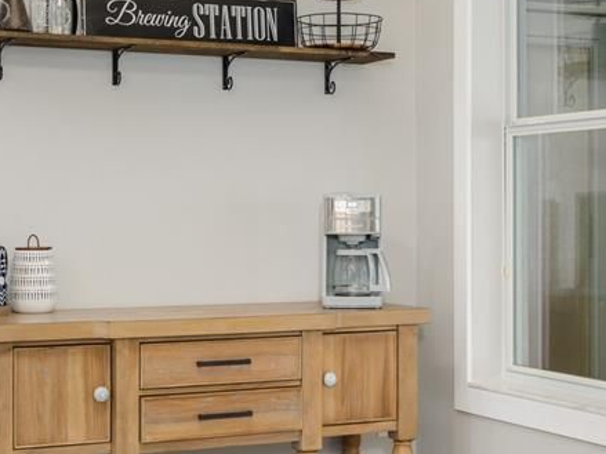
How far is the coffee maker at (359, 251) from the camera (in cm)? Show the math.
Edge pixels: (353, 195), (353, 308)
Physical span ~ 36.2 cm
Span in pixels = 308 - 195 = 113 px
Focal length ~ 1280 px
Distance = focal length * physical span / span in pixels = 1280 * 36.2 / 113 = 410.1 cm
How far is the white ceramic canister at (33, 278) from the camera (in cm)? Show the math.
Edge pixels: (33, 234), (32, 313)
Physical span ~ 23.7 cm
Span in pixels = sqrt((33 - 32)**2 + (313 - 234)**2) = 79 px
Distance = focal length * physical span / span in pixels = 1280 * 23.7 / 79 = 384.0 cm
